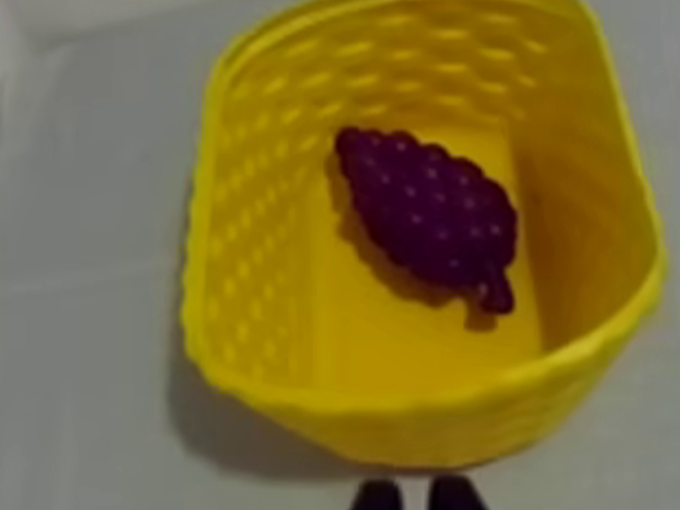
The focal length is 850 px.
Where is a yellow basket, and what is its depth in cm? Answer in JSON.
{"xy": [578, 366], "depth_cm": 30.1}
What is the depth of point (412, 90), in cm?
47.1
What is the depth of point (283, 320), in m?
0.42
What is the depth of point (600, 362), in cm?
31.2
